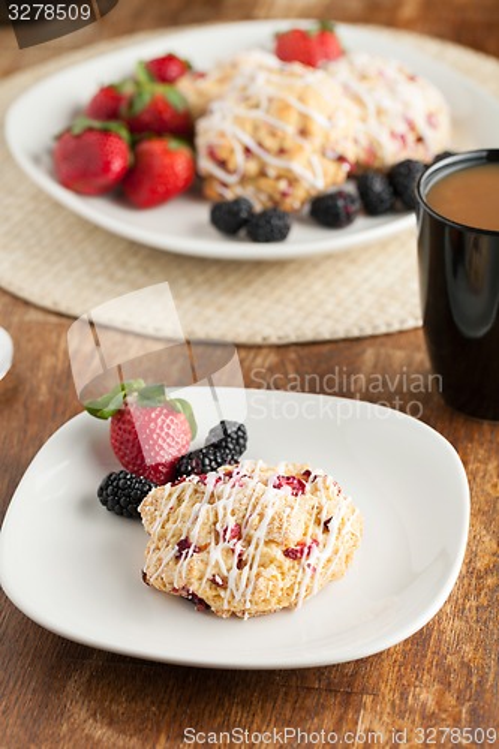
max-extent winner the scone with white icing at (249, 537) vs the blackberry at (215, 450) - the scone with white icing
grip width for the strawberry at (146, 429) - 3.4 cm
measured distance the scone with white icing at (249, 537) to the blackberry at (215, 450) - 6.7 cm
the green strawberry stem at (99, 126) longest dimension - 3.0 cm
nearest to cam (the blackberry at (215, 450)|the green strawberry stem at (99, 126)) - the blackberry
